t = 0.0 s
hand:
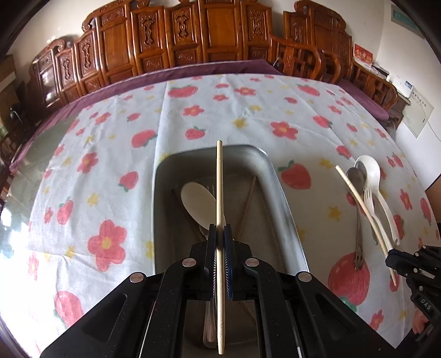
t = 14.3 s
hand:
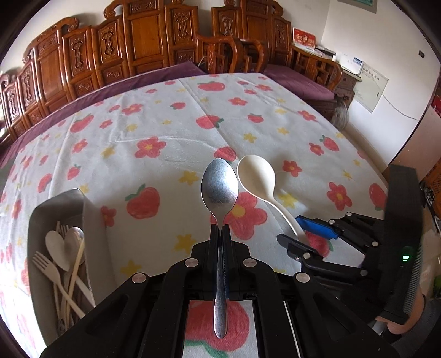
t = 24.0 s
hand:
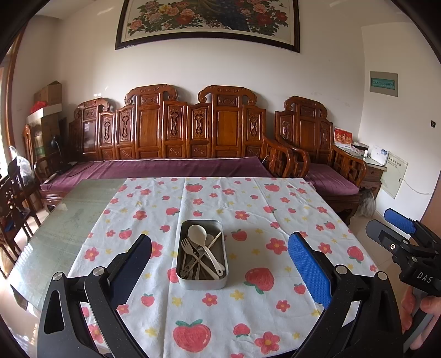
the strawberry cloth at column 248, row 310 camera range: 12.3 inches
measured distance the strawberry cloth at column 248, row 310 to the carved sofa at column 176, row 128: 55.9 inches
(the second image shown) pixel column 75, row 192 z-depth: 5.9 inches
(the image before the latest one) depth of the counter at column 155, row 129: 11.6 inches
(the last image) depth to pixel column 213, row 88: 51.4 inches
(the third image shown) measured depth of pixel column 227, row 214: 24.9 inches
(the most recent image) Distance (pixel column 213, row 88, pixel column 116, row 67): 40.9 inches
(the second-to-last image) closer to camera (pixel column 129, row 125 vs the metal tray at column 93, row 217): the metal tray at column 93, row 217
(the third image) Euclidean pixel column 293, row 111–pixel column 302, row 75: 16.8 inches
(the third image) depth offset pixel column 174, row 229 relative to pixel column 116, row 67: -22.7 inches
